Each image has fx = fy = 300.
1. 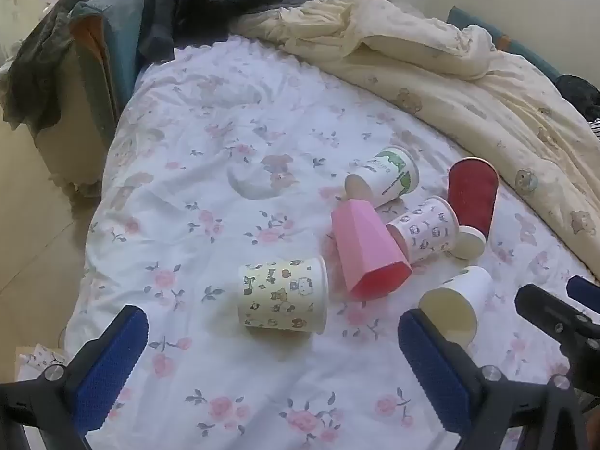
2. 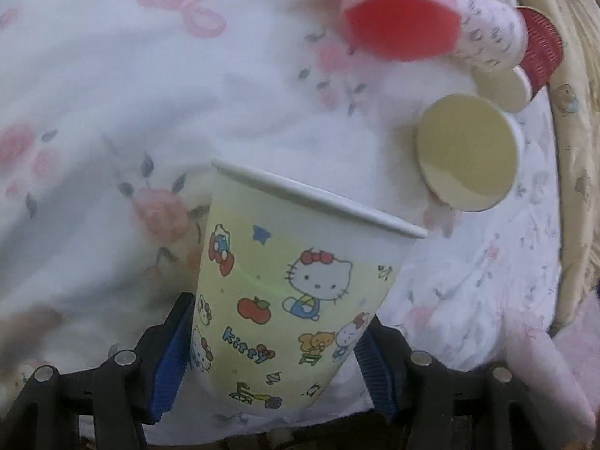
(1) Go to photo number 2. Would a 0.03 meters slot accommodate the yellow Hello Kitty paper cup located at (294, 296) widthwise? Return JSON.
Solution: {"value": false}
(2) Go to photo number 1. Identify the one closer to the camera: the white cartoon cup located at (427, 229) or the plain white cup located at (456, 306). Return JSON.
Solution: {"value": "plain white cup"}
